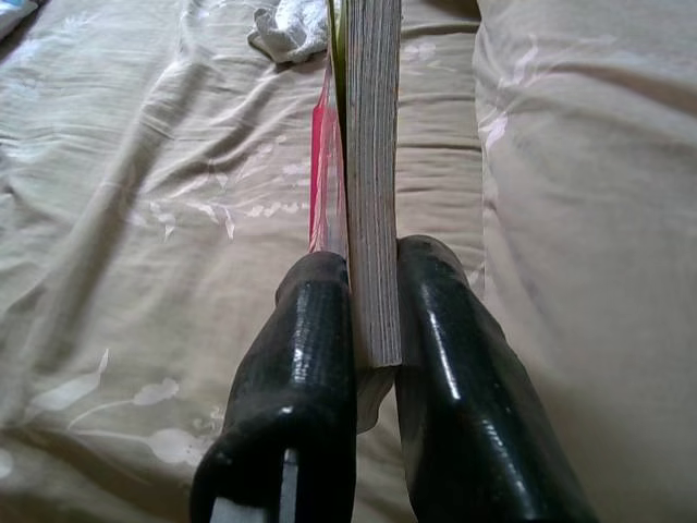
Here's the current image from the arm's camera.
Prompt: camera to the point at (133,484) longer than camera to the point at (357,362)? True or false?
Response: true

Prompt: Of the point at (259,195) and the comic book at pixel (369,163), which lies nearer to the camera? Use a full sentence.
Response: Of the point at (259,195) and the comic book at pixel (369,163), the one in front from the camera's view is the comic book at pixel (369,163).

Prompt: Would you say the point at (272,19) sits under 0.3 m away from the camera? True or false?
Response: false

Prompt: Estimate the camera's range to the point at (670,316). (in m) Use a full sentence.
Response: The camera is separated from the point at (670,316) by 0.198 m.

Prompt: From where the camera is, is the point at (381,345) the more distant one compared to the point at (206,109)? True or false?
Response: false

